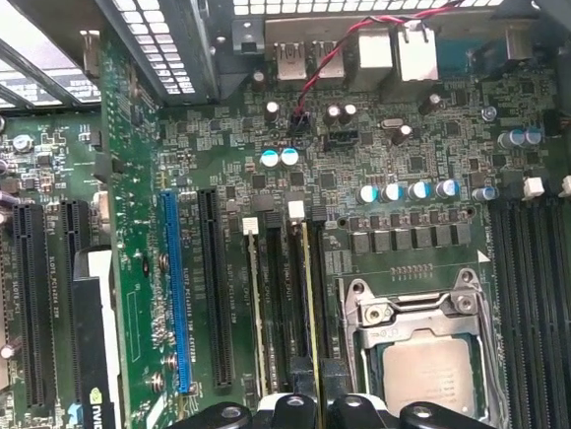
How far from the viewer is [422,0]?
15.7 cm

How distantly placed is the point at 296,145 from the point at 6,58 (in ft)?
0.39

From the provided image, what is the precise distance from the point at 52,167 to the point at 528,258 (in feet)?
0.78

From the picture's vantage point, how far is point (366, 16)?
163 millimetres

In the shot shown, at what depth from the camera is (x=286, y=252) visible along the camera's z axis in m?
0.19

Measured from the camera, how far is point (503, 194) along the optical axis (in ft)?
0.63

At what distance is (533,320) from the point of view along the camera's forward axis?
0.634 ft

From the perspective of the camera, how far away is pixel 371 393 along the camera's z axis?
7.17 inches

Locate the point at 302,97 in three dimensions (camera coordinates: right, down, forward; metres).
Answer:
(0.008, -0.051, 0.172)

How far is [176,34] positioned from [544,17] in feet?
0.52

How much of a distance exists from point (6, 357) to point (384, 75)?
207mm

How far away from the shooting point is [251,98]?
19.3 cm

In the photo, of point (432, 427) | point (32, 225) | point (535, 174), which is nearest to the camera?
point (432, 427)

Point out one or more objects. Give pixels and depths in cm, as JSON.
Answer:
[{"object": "green motherboard", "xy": [224, 141], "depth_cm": 19.0}, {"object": "square metal CPU socket", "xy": [416, 348], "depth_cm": 18.3}]

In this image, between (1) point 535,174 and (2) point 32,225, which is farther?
(1) point 535,174

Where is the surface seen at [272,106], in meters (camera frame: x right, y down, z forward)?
(-0.006, -0.050, 0.181)

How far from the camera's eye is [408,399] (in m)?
0.18

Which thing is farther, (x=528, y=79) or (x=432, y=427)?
(x=528, y=79)
